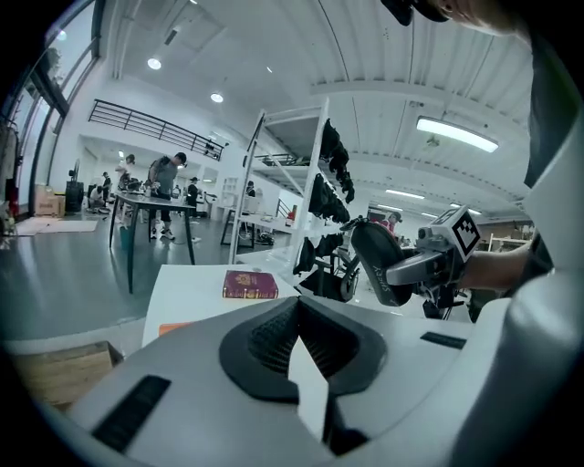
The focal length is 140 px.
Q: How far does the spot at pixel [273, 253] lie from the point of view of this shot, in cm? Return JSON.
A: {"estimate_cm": 156.8}
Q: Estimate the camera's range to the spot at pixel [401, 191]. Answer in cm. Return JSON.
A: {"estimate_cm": 406.2}
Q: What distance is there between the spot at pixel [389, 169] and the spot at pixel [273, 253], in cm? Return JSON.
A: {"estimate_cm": 391.9}
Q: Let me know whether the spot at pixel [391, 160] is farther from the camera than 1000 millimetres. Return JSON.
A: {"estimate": true}
